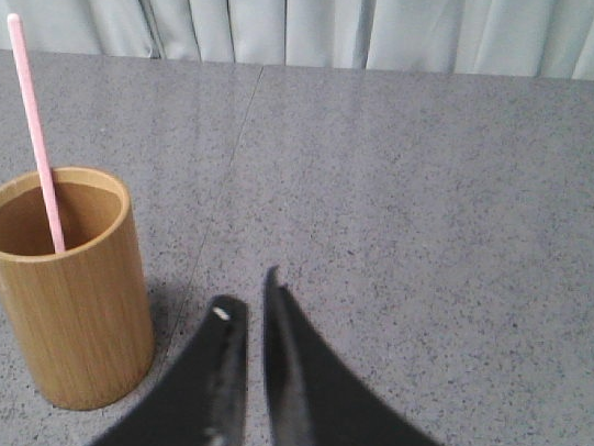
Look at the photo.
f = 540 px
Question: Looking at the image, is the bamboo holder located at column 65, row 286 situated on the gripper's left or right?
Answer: left

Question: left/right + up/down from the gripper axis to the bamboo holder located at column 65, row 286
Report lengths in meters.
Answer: left 0.093 m; down 0.073 m

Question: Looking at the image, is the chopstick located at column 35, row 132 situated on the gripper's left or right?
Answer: left

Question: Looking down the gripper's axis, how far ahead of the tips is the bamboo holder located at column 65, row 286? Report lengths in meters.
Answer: 0.140 m

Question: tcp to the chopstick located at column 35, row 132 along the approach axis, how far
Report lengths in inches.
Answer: 7.9 in

